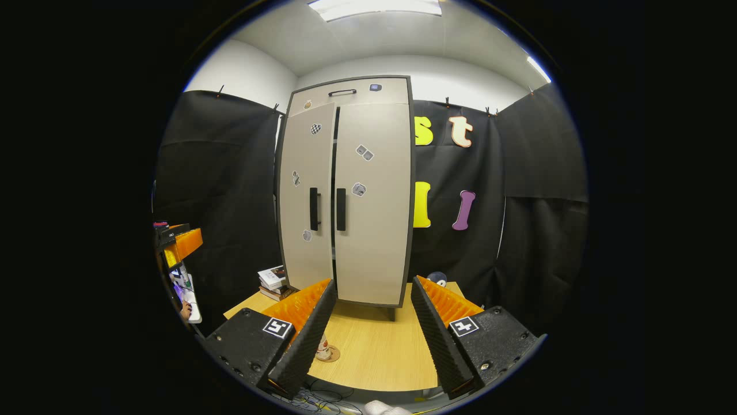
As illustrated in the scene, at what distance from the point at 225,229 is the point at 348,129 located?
3.308 ft

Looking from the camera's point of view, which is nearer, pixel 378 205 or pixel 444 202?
pixel 378 205

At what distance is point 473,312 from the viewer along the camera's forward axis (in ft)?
0.257

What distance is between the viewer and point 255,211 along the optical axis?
102.3 centimetres

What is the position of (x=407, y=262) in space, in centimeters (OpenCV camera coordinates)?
(12.7, 15.4, 55.6)

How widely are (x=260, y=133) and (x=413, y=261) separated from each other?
155.1cm

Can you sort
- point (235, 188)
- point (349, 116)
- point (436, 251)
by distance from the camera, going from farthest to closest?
point (436, 251)
point (235, 188)
point (349, 116)

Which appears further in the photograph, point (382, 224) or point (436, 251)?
point (436, 251)

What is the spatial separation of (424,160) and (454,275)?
3.217 ft

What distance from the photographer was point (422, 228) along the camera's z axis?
112.1cm

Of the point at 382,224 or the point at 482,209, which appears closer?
the point at 382,224

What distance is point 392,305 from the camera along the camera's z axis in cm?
57.9

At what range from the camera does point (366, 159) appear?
1.650 ft

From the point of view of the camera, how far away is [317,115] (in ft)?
1.661

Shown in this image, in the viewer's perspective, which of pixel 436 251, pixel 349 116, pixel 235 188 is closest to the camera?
pixel 349 116

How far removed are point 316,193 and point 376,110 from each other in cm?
38.6

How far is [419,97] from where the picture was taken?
94.6cm

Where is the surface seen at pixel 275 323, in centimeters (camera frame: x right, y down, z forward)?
(-5.0, 6.2, 6.5)

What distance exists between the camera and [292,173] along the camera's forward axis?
0.577 metres

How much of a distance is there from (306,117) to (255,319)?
0.717m

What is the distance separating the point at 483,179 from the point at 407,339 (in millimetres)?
1186

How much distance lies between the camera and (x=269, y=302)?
2.167 feet

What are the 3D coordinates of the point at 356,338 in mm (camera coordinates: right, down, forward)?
(-48, 498, 502)
